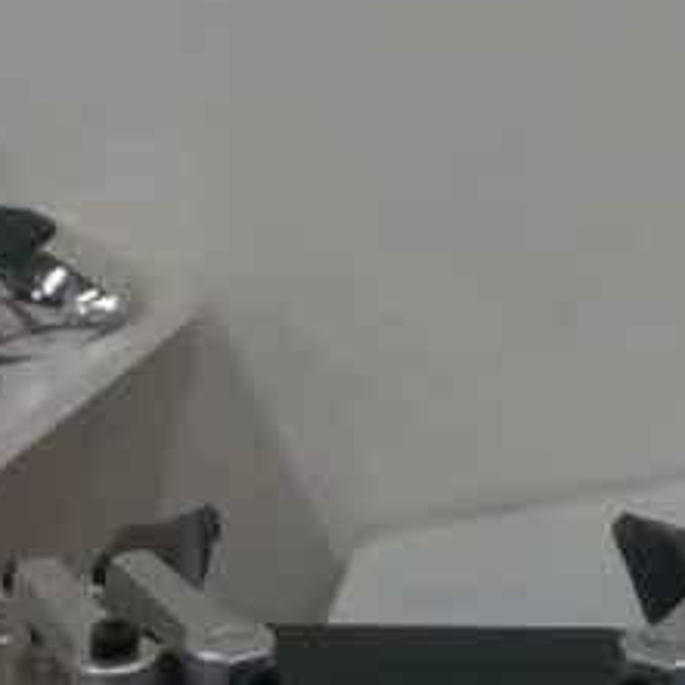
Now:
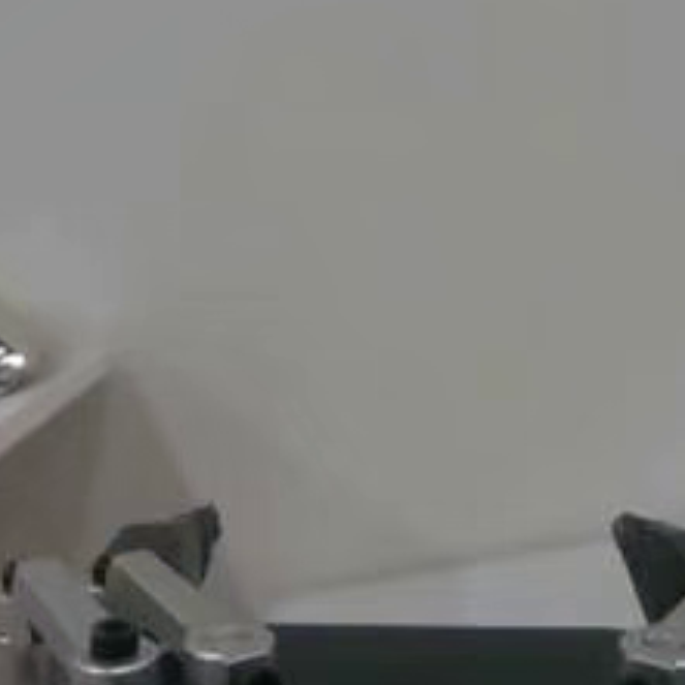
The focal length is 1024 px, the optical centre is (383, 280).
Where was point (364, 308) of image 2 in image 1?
[449, 249]
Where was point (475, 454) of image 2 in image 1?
[561, 394]
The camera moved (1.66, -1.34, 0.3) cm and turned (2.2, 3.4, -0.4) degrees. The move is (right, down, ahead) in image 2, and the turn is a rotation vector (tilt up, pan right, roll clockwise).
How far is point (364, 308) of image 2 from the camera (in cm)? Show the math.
In image 1: (449, 249)
Lens distortion: small
Without the rotation = (449, 249) rotated by (-2.2, -3.4, 0.4) degrees = (388, 289)
Shift in x = 388 − 364 = 24 px
Pixels from centre = 388 − 383 = 5 px
Depth = (focal length × move right − pixels from centre × move ahead) / shift = (1024 × 1.66 − 5 × 0.3) / 24 = (1699.84 − 1.5) / 24 = 1698.34 / 24 = 70.8 cm
